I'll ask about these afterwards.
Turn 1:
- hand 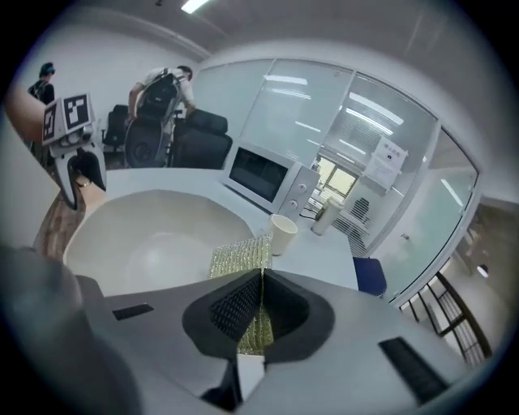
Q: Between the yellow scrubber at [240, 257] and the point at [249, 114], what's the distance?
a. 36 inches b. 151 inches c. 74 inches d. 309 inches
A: c. 74 inches
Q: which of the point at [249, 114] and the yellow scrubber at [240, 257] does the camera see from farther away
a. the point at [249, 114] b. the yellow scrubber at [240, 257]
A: a. the point at [249, 114]
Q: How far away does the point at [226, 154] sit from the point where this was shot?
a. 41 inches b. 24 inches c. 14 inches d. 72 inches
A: a. 41 inches
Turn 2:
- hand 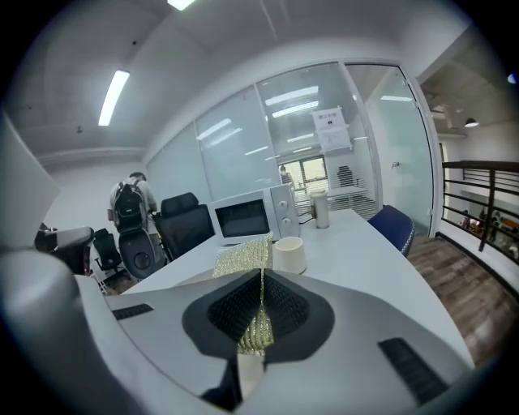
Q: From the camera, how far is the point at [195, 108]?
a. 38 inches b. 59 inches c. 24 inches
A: b. 59 inches
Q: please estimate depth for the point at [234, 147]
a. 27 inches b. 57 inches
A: b. 57 inches
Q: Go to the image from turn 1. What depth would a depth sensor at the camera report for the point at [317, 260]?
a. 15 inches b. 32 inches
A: a. 15 inches
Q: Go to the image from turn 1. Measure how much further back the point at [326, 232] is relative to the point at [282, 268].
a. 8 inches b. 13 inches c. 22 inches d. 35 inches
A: b. 13 inches
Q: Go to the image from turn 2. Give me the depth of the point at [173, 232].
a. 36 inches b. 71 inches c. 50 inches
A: a. 36 inches
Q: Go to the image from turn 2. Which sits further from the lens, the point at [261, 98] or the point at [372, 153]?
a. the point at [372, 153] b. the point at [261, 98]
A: b. the point at [261, 98]
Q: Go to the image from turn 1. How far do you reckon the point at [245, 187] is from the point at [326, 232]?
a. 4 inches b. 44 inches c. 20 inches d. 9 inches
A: c. 20 inches
